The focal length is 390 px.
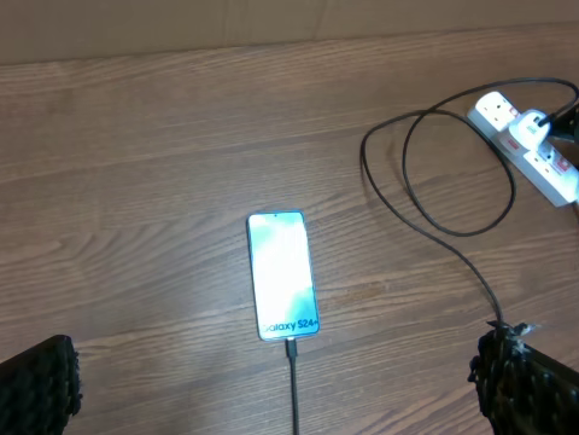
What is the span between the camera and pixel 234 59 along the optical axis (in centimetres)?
58.1

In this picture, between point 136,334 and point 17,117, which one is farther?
point 17,117

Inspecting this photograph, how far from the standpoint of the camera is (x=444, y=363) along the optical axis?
517mm

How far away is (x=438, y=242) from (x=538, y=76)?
38.7cm

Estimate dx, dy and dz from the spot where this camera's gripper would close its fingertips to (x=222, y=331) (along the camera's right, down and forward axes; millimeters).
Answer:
(-74, 102, 370)

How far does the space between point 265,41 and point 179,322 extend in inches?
16.83

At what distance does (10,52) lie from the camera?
1.595 feet

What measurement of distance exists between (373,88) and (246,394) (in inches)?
18.72

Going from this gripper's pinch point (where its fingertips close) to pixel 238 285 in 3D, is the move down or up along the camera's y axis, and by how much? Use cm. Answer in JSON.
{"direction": "down", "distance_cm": 5.1}

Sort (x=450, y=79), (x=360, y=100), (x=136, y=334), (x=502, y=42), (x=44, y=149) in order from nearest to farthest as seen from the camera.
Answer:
1. (x=136, y=334)
2. (x=44, y=149)
3. (x=360, y=100)
4. (x=450, y=79)
5. (x=502, y=42)

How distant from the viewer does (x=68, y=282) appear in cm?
44.1

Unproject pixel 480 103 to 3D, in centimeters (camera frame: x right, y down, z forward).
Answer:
(29.6, -17.7, 62.4)

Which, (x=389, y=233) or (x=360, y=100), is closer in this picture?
(x=389, y=233)

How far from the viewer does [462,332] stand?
0.534m

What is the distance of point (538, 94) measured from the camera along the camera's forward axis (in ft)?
2.276

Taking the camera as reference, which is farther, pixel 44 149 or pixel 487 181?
pixel 487 181

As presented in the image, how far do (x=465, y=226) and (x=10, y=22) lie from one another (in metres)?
0.653

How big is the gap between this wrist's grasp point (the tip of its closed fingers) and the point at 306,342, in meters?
0.408

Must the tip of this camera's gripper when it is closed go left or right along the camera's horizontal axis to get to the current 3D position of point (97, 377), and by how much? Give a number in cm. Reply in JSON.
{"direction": "left", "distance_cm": 20.6}

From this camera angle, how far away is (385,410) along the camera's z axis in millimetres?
483

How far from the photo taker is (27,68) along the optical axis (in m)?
0.505

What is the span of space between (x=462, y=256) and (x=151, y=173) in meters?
0.444

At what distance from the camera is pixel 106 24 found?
48.9 centimetres

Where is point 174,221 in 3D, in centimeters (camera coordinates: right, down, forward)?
(-14.7, 0.5, 49.0)

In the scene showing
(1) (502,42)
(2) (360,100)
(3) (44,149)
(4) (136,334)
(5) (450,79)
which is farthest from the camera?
(1) (502,42)

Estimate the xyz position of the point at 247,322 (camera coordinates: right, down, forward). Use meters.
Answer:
(-0.051, 0.127, 0.475)

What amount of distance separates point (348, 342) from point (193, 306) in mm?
197
